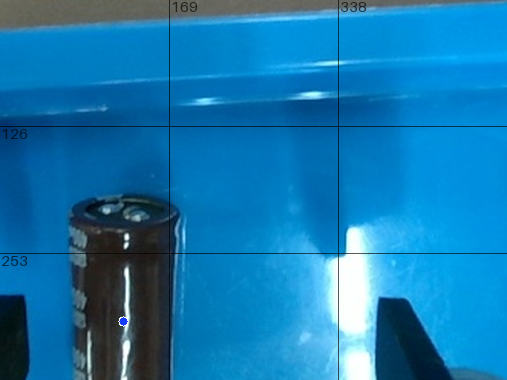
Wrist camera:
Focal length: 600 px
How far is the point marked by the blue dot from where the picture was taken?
The camera sees the point marked by the blue dot at a depth of 152 millimeters.
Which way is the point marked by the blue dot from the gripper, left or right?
For alignment with the point marked by the blue dot, the direction of travel is left.
